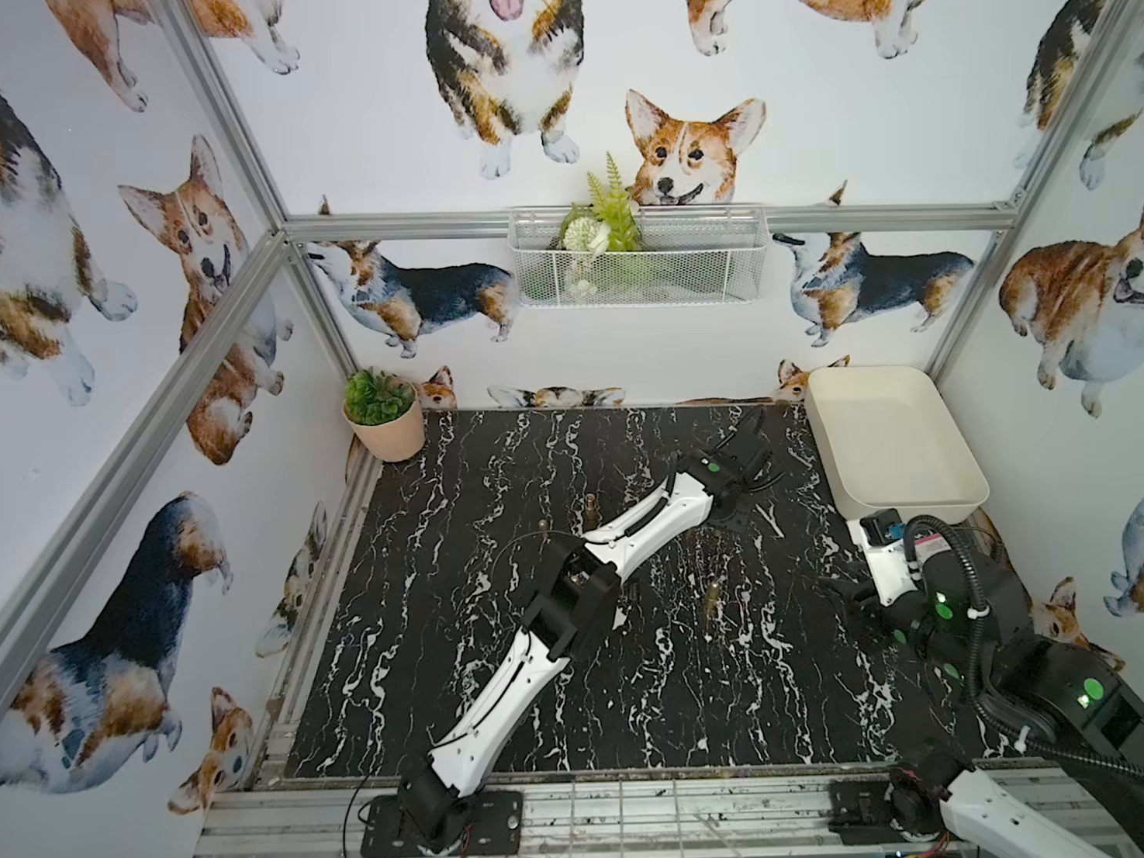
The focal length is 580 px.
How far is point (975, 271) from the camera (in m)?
1.039
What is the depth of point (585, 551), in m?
0.642
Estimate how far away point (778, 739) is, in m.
0.821
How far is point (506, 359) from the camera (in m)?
1.170
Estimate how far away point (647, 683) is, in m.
0.870
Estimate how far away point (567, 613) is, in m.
0.646
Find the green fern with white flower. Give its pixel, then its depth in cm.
(612, 223), 83.3 cm
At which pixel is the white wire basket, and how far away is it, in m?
(614, 255), 0.857 m
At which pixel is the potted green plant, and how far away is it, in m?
(384, 411), 1.056 m
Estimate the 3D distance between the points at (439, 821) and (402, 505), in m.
0.587
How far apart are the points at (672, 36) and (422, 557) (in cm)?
88.2
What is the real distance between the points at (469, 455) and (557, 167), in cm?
56.3
